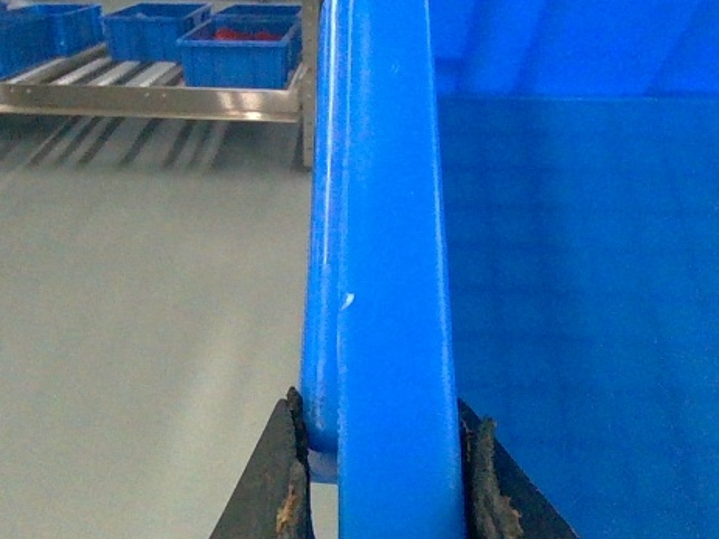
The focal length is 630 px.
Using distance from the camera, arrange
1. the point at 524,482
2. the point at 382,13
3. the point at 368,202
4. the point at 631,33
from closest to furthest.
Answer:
the point at 524,482
the point at 368,202
the point at 382,13
the point at 631,33

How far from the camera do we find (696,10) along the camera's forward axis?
0.858ft

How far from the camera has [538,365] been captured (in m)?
0.248

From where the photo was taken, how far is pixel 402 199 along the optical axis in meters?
0.094

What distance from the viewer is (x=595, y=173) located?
0.952 ft

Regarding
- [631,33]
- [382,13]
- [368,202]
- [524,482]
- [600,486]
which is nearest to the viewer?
[524,482]

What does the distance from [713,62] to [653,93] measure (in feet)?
0.086

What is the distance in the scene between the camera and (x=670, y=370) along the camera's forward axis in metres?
0.251

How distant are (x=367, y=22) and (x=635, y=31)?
0.204 metres

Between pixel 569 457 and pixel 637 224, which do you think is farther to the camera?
pixel 637 224

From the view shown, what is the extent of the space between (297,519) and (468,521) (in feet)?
0.065

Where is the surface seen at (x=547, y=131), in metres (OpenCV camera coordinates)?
(0.086, -0.064, 0.297)

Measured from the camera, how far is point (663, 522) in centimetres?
22.4

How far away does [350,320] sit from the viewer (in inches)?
3.36

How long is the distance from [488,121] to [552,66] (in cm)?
3.6

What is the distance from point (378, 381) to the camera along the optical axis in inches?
3.18

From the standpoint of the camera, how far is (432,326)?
8.4 centimetres

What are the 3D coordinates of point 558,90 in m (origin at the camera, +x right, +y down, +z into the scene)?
(0.093, -0.084, 0.302)

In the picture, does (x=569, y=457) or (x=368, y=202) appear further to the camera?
(x=569, y=457)

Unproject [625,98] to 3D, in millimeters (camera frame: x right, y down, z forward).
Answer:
(124, -80, 304)

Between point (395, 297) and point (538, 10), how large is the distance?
21.4 cm

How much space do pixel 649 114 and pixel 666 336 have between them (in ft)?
0.360

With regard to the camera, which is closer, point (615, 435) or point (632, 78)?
point (615, 435)
